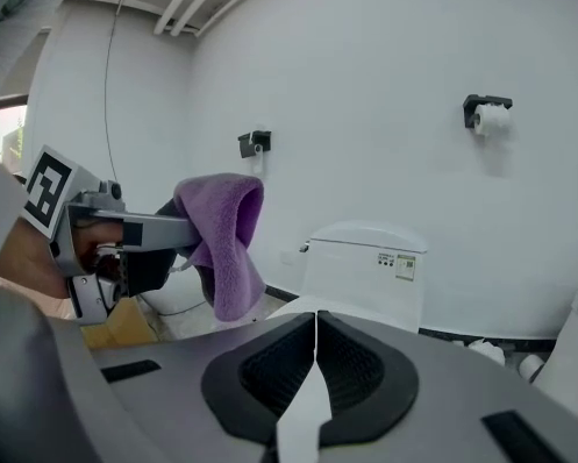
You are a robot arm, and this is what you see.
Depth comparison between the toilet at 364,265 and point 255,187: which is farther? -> The toilet at 364,265.
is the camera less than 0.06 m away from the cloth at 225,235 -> No.
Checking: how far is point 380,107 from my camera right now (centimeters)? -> 56.0 cm.
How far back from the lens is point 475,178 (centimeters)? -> 40.9 cm.
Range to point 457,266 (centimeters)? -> 51.3 cm.
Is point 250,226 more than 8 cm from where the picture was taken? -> Yes.
